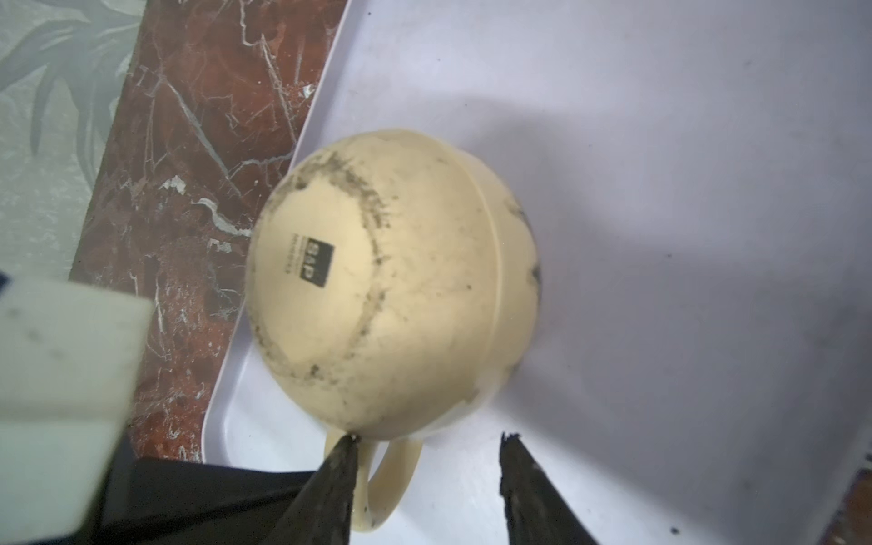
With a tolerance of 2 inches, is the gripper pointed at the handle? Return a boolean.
True
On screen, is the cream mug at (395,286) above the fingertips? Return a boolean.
True
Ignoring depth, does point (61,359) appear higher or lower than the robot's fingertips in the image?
Higher
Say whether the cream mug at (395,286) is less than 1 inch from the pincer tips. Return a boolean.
False
